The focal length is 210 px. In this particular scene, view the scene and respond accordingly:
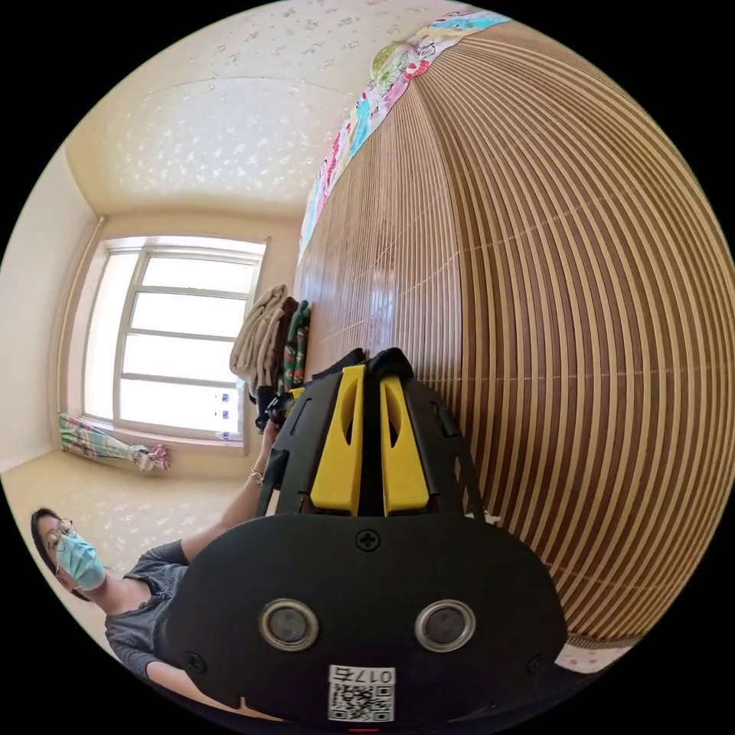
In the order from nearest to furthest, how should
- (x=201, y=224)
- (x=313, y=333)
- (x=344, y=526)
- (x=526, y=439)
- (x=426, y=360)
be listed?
1. (x=344, y=526)
2. (x=526, y=439)
3. (x=426, y=360)
4. (x=313, y=333)
5. (x=201, y=224)

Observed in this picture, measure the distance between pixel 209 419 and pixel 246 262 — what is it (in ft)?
4.481

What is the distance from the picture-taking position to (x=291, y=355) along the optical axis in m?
0.597

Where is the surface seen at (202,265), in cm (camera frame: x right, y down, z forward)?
(-147.5, -98.0, 142.2)

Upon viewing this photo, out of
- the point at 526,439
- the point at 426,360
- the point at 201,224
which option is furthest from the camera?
the point at 201,224

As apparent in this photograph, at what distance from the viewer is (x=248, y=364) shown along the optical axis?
596 millimetres

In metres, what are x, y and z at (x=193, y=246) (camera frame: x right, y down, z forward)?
(-1.550, -1.144, 1.311)

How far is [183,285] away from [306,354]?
1.761 m

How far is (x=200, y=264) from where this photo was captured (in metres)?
1.411

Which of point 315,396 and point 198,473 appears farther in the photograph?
point 198,473

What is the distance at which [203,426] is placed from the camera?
1.388 meters

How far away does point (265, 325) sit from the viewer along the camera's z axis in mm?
612

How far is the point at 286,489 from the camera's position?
61 mm

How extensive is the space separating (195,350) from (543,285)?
1997 millimetres

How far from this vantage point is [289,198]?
1.294 m

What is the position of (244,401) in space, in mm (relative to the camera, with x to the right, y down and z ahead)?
(-938, 193, 1465)

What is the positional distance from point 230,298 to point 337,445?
6.464ft

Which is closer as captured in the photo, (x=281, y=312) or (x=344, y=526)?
(x=344, y=526)

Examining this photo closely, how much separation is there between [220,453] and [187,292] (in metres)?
1.358

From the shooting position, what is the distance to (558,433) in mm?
77

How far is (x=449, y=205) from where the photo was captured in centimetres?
14.4

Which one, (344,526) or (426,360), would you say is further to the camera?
(426,360)

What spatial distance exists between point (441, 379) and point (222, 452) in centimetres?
177.5
